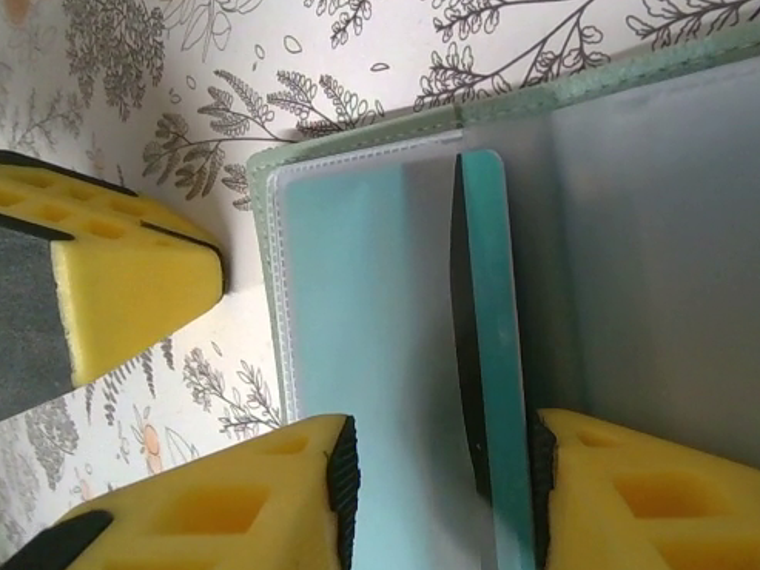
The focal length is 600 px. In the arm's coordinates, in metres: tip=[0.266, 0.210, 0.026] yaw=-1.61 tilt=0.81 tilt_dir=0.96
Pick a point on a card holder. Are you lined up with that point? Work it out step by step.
Card holder: pixel (709, 273)
Going straight down, the gripper lands at: (470, 427)
Error right in the image ≈ 0.035 m
Error up in the image ≈ 0.027 m
Image right, in the arm's axes = (cos(yaw), sin(yaw)) = (cos(-1.61), sin(-1.61)) = (-0.039, -0.999)
Image up, in the arm's axes = (-sin(yaw), cos(yaw)) = (0.999, -0.039)
Move = error right × image right + error up × image up = 0.035 × (-0.039, -0.999) + 0.027 × (0.999, -0.039) = (0.026, -0.036) m
New position = tip + move = (0.266, 0.210) + (0.026, -0.036) = (0.292, 0.174) m
Distance to move = √(0.026² + (-0.036)²) = 0.044 m
Lined up (within 0.02 m)? 0.044 ≥ 0.02, so no
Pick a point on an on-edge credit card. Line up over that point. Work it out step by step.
On-edge credit card: pixel (494, 304)
Going straight down, the gripper lands at: (470, 427)
Error right in the image ≈ 0.005 m
Error up in the image ≈ 0.021 m
Image right, in the arm's axes = (cos(yaw), sin(yaw)) = (cos(-1.61), sin(-1.61)) = (-0.039, -0.999)
Image up, in the arm's axes = (-sin(yaw), cos(yaw)) = (0.999, -0.039)
Move = error right × image right + error up × image up = 0.005 × (-0.039, -0.999) + 0.021 × (0.999, -0.039) = (0.021, -0.006) m
New position = tip + move = (0.266, 0.210) + (0.021, -0.006) = (0.287, 0.204) m
Distance to move = √(0.021² + (-0.006)²) = 0.022 m
Lined up already (within 0.02 m)? 0.022 ≥ 0.02, so no
